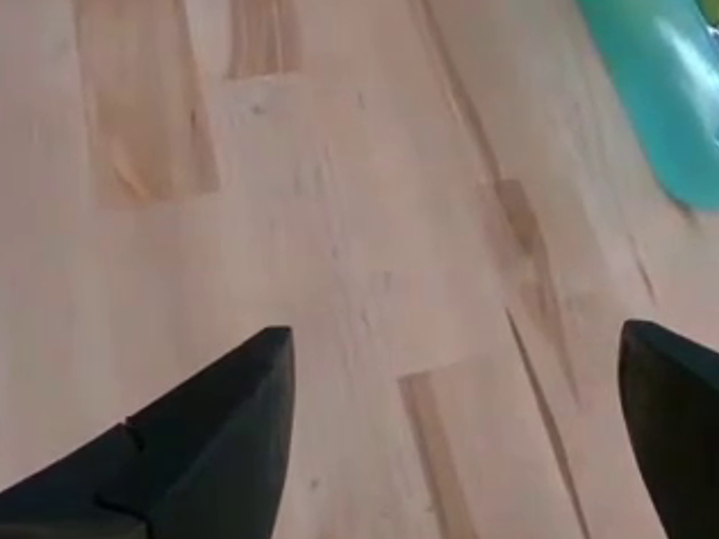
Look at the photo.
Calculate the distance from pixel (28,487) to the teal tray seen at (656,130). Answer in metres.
Somewhere around 0.26 metres.
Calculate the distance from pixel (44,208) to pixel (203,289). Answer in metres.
Somewhere around 0.06 metres.
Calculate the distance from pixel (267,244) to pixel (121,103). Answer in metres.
Somewhere around 0.08 metres.
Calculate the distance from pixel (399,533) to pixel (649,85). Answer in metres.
Somewhere around 0.18 metres.
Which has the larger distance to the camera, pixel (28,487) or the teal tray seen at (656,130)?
Farther: the teal tray seen at (656,130)
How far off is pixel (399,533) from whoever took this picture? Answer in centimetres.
About 23 centimetres.
